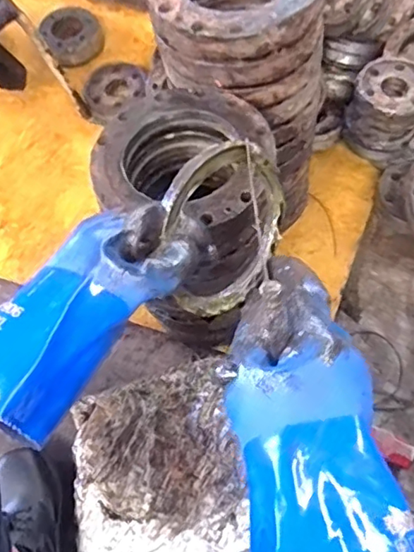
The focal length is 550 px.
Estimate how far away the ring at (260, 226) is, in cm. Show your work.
Endpoints: (219, 143), (219, 315)
Real size ≈ 15.5 cm
Apparent size = 315 − 143 = 172 px
Depth = focal length × real size ÷ apparent size = 550 × 15.5 ÷ 172 = 49.6 cm
